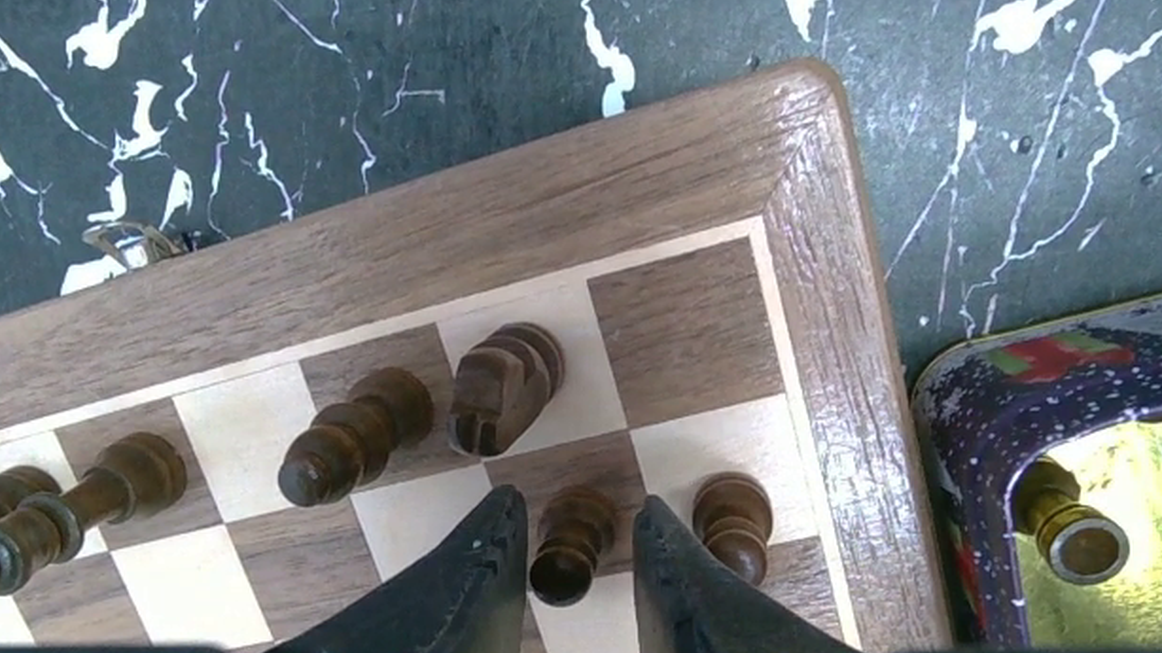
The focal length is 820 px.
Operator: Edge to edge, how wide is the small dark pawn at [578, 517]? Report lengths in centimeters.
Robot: 1.3 centimeters
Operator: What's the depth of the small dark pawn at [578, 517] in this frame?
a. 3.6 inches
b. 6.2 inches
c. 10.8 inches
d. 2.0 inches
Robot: b
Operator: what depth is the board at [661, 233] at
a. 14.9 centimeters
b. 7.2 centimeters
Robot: a
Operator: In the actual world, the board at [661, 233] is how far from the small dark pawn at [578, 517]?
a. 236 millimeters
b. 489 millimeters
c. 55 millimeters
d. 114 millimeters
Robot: c
